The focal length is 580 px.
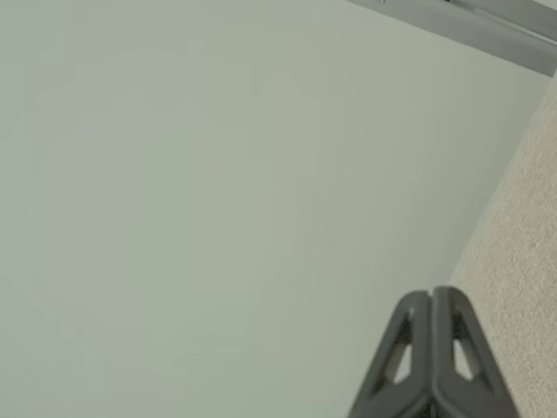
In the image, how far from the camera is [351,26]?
0.70 metres

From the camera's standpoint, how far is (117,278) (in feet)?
3.03

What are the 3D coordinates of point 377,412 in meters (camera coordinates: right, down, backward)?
(0.013, 0.027, -0.076)

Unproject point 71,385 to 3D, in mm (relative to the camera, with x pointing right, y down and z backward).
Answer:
(-343, 300, -1051)

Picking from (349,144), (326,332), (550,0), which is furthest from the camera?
(326,332)

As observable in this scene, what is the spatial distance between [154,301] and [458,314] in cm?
88.5

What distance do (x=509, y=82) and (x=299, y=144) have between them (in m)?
0.28

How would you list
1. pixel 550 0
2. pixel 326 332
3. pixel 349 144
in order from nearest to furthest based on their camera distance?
pixel 550 0 < pixel 349 144 < pixel 326 332

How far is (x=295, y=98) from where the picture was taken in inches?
29.76

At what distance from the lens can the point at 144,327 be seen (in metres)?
0.97

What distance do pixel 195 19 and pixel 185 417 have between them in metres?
0.70

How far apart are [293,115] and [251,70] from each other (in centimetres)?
7.2

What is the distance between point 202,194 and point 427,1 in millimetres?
389

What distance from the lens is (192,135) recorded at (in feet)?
2.62

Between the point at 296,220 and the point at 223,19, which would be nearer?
the point at 223,19

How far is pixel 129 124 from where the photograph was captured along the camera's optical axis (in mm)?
799

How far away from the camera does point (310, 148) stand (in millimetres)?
786

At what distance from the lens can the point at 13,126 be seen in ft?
2.68

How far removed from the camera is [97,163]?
83.2 cm

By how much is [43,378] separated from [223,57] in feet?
2.11

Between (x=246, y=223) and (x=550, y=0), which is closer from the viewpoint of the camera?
(x=550, y=0)

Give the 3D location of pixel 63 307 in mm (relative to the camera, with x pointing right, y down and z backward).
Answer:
(-321, 153, -963)

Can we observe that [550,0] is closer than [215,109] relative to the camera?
Yes
